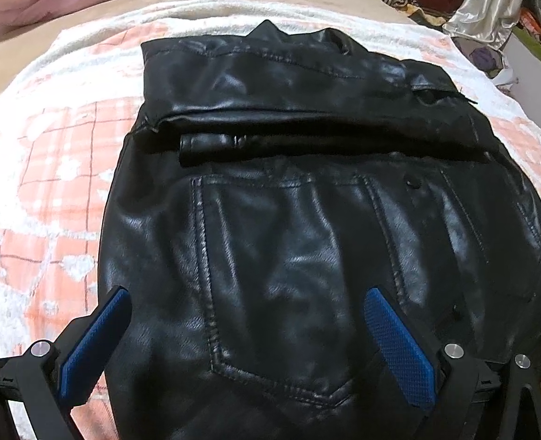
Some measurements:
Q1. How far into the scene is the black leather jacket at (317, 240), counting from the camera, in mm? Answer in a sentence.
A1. Relative to the camera, the black leather jacket at (317, 240) sits at a depth of 177 mm.

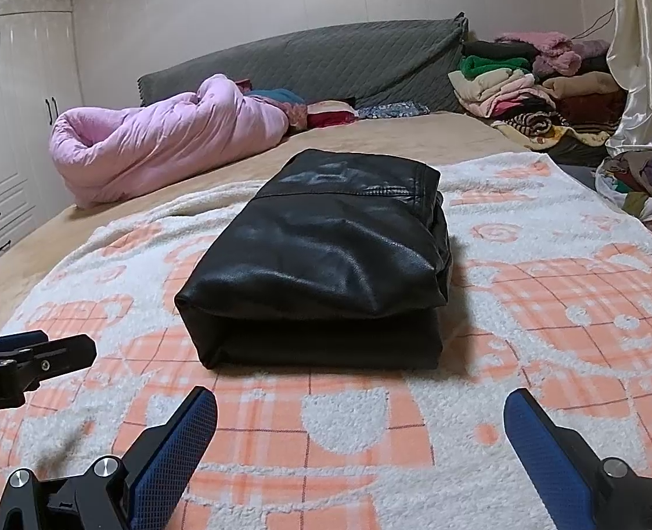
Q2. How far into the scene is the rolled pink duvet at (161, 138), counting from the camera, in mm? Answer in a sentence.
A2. Relative to the camera, the rolled pink duvet at (161, 138) sits at a depth of 1038 mm.

